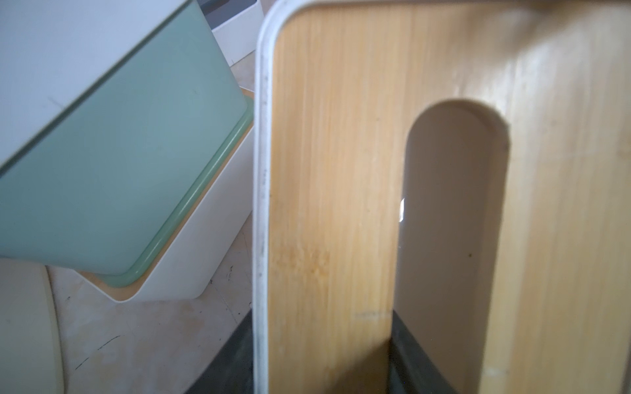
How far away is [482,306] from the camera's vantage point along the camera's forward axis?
0.237ft

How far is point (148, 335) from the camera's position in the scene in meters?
0.242

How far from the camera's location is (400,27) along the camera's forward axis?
0.060 m

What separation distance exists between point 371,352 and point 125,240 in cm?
17.4

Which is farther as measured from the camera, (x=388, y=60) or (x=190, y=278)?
(x=190, y=278)

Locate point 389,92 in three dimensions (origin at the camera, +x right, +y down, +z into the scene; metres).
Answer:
(0.020, -0.027, 0.062)

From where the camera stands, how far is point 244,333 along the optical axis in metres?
0.073

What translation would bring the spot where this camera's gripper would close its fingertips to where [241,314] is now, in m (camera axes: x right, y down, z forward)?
(-0.086, 0.074, 0.151)

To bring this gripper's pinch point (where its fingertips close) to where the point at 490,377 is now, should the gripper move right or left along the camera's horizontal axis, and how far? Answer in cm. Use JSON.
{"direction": "right", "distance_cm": 5.6}

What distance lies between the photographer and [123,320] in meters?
0.249

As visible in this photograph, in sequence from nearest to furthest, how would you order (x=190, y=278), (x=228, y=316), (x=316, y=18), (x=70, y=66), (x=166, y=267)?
1. (x=316, y=18)
2. (x=70, y=66)
3. (x=166, y=267)
4. (x=190, y=278)
5. (x=228, y=316)

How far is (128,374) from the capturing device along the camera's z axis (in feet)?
0.753

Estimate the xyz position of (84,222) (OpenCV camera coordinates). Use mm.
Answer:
(-134, 15, 127)

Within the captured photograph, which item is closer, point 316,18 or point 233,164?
point 316,18

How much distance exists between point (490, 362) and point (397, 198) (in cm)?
6.0

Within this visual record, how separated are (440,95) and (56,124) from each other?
0.520ft

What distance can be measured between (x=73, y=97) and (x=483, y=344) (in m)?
0.191

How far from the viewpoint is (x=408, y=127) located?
0.207 feet

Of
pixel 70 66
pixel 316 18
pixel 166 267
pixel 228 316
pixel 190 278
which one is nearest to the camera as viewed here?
pixel 316 18

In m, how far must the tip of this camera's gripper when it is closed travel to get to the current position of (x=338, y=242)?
0.049

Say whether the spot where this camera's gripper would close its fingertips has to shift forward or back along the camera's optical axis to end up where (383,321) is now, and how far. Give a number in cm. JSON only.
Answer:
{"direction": "back", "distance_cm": 2.9}

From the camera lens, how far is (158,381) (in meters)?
0.226

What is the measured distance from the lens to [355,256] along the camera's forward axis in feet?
0.211

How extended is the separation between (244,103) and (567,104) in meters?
0.208

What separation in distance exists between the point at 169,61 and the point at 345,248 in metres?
0.147

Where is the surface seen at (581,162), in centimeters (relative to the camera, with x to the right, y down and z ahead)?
(7.5, -0.9, 6.3)
